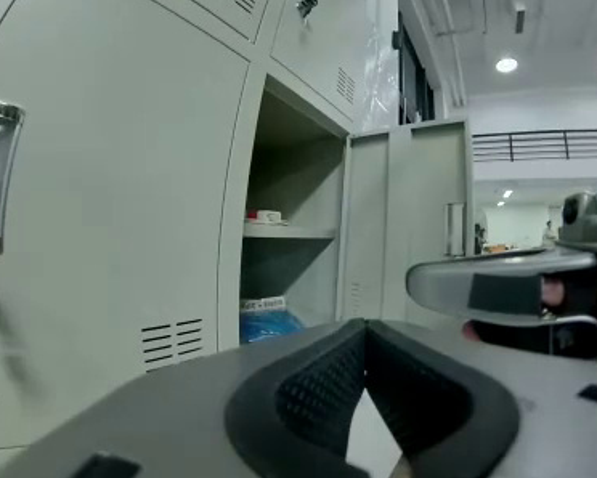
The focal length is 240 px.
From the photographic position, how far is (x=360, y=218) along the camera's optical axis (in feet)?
1.565

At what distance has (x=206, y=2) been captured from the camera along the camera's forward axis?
211 millimetres

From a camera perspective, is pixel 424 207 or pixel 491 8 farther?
pixel 491 8

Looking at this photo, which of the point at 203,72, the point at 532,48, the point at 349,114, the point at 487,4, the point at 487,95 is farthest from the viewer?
the point at 487,95

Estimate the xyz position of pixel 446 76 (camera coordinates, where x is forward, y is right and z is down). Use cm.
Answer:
(423.8, 341.4, -391.9)

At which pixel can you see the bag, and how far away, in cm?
(263,316), 55.3 cm

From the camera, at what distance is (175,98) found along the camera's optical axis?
0.222 metres

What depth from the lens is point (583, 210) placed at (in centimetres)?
8.4

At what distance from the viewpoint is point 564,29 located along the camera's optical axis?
1.662 meters

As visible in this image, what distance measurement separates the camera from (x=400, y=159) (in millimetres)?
401

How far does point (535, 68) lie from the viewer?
2925mm

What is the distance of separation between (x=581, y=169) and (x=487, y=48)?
381.4cm

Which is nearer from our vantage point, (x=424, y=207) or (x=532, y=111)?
(x=424, y=207)

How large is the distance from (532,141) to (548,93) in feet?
4.645

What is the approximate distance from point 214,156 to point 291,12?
292mm

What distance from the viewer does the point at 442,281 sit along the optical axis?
12.0 cm

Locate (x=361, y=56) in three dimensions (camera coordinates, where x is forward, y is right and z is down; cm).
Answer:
(49.3, 14.0, -46.1)

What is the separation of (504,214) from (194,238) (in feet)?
22.655
